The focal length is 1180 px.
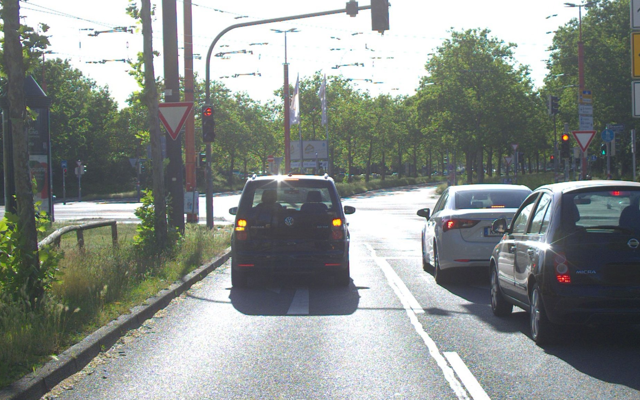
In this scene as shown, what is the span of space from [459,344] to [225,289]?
250 inches

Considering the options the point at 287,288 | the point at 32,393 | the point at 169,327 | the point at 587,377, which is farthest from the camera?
the point at 287,288

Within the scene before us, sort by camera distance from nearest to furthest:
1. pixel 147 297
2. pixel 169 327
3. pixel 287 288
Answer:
pixel 169 327, pixel 147 297, pixel 287 288

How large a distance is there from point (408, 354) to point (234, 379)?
6.39 ft

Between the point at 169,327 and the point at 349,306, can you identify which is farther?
the point at 349,306

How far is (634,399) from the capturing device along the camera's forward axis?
27.7ft

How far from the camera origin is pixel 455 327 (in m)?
12.3

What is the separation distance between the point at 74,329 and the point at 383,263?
38.2ft

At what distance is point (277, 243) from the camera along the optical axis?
16694mm

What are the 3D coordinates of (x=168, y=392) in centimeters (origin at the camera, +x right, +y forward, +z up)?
(-111, 868, -140)

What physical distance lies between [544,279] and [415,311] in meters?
3.11

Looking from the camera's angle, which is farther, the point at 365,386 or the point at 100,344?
the point at 100,344

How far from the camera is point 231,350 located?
424 inches

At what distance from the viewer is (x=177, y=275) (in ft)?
56.5

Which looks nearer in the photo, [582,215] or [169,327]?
[582,215]

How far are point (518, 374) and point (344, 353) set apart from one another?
1780mm

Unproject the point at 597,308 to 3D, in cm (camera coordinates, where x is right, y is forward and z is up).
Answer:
(245, 1046, -95)

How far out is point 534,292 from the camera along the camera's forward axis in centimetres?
1143

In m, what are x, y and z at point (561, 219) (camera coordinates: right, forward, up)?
(2.22, 10.87, -0.18)

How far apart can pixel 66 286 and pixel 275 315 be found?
237 centimetres

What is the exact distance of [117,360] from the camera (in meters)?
10.1

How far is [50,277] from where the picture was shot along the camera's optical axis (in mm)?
12069

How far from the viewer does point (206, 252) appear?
2181cm
